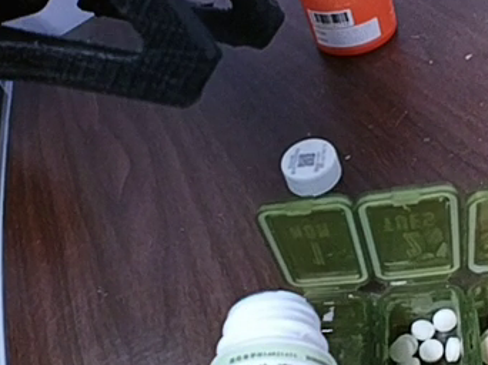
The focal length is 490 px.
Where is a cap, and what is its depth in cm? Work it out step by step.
Pixel: (310, 164)
Edges: (284, 176), (338, 158)
Apparent span = √((338 − 284)² + (176 − 158)²) = 57 px
Real span ≈ 2.5 cm
Depth = focal length × real span / apparent span = 490 × 2.5 / 57 = 21.5 cm
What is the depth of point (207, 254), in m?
0.211
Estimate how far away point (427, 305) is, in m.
0.149
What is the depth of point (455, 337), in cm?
14.7
